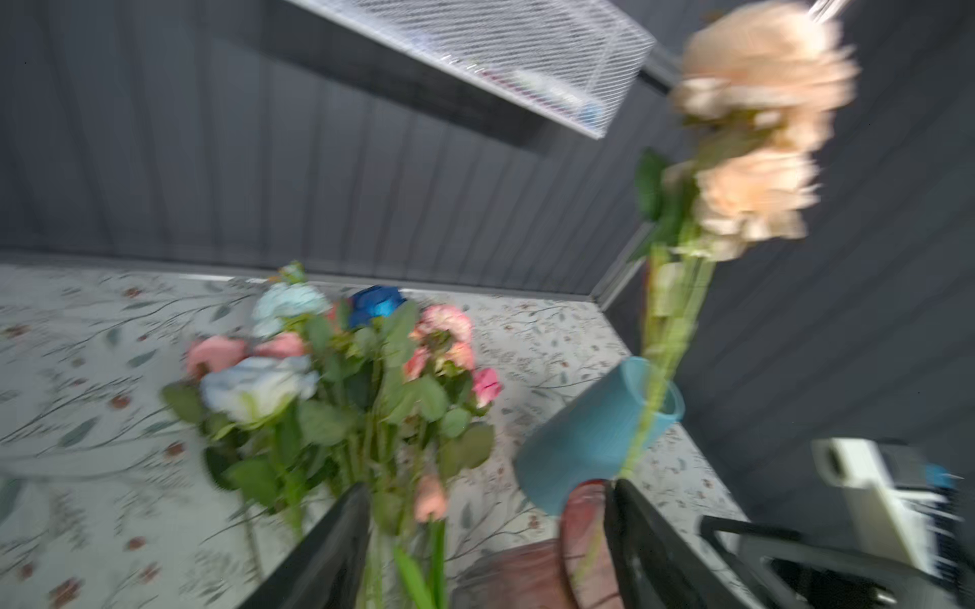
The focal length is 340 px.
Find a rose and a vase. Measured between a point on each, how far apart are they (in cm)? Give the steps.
Rose: at (248, 392), depth ≈ 29.1 cm
Vase: at (574, 451), depth ≈ 37.3 cm
Offset across the image ≈ 30.9 cm
Depth offset = 37.3 - 29.1 = 8.2 cm
Distance = √(offset across the image² + depth offset²) = √(30.9² + 8.2²) = 32.0 cm
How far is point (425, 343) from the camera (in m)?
0.456
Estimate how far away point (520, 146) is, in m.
0.549
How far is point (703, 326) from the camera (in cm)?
71.0
